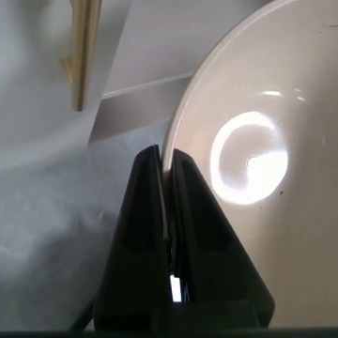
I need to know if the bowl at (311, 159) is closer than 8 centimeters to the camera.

No

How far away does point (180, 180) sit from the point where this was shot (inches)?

4 inches

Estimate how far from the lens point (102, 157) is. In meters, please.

0.75 meters

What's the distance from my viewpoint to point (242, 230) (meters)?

0.17 meters

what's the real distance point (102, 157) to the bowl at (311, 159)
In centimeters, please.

62 centimeters

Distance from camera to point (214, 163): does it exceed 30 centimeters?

No

